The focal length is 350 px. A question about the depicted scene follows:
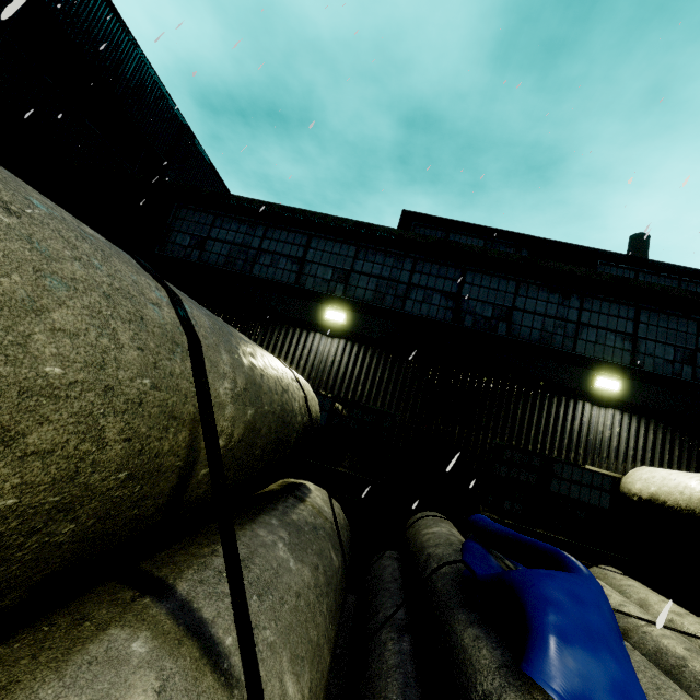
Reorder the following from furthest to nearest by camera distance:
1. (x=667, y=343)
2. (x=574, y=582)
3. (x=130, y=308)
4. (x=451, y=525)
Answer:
(x=667, y=343) > (x=451, y=525) > (x=574, y=582) > (x=130, y=308)

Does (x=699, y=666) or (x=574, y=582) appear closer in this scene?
(x=574, y=582)

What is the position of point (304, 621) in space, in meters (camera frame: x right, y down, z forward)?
(-0.33, 2.00, 2.57)

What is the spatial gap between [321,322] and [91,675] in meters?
7.14

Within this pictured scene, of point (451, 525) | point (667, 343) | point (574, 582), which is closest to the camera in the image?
point (574, 582)

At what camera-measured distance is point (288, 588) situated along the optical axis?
265 centimetres

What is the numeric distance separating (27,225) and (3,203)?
3.0 inches

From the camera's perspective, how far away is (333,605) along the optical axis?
11.1 ft

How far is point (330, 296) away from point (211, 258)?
3325 mm

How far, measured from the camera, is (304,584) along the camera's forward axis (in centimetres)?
291

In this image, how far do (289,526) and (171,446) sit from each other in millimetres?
2350

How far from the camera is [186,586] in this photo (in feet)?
6.67

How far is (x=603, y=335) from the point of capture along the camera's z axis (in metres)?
7.79

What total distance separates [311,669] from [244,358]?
2237 millimetres

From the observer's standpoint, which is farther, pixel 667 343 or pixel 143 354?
pixel 667 343

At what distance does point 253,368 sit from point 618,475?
7.84 metres

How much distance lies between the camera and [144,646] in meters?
1.54

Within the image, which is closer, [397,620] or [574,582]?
[574,582]

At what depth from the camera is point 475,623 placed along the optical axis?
9.86 feet

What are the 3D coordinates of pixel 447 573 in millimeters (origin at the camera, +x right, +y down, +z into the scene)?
(1138, 2601, 4070)

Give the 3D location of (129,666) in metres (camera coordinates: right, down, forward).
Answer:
(-0.90, 1.29, 1.42)

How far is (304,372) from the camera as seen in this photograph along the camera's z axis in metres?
7.98

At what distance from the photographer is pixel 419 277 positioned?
27.6 feet
